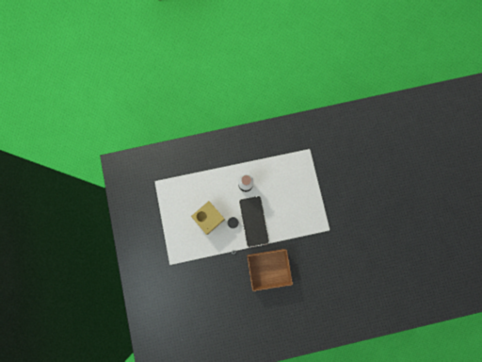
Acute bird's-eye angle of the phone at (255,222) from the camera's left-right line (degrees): 80
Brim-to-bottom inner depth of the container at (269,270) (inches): 2.4
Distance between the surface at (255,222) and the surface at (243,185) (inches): 5.7
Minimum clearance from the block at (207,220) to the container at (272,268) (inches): 5.2
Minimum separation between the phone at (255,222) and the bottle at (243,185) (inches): 0.7
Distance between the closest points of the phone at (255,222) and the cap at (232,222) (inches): 0.4
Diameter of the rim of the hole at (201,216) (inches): 1.3
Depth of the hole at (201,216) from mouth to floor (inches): 1.0
